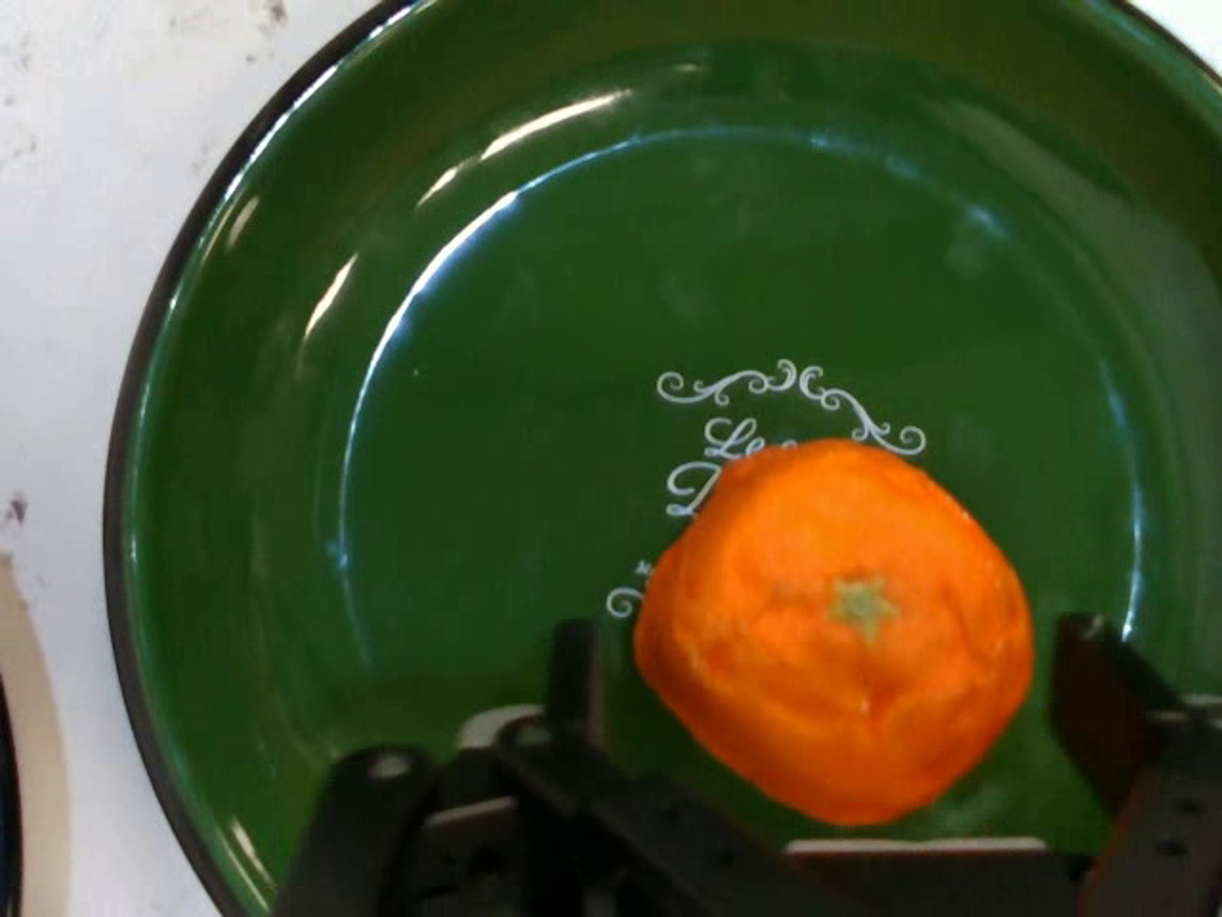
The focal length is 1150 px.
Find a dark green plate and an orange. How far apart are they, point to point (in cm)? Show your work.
Dark green plate: at (461, 365), depth ~ 23.3 cm
Orange: at (835, 627), depth ~ 18.0 cm
Difference in the image plane ~ 7.9 cm
Depth difference = 23.3 - 18.0 = 5.3 cm
Total distance = sqrt(difference in the image plane**2 + depth difference**2) = sqrt(7.9**2 + 5.3**2) = 9.5 cm
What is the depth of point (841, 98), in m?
0.238
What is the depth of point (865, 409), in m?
0.232
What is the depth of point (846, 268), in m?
0.236
